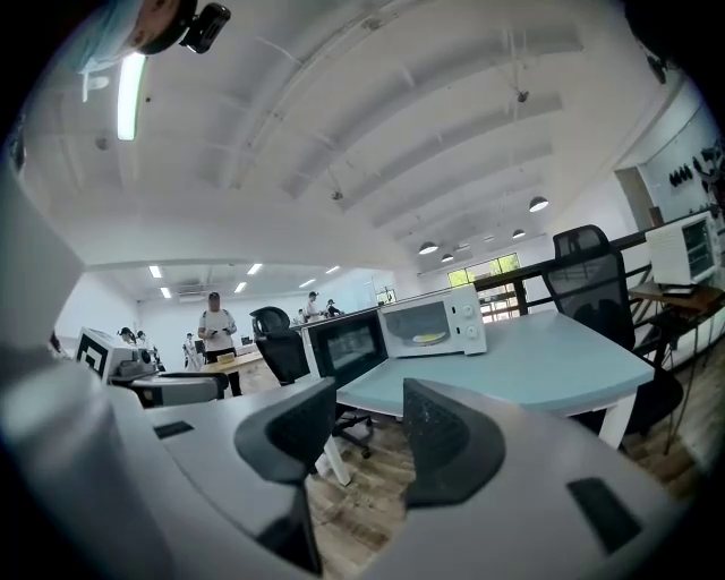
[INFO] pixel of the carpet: Not found.
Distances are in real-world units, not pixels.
[INFO] point-to-point distance the point at (382, 432)–the point at (420, 148): 4.40 metres.
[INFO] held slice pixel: Not visible.
[INFO] microwave pixel: (436, 321)
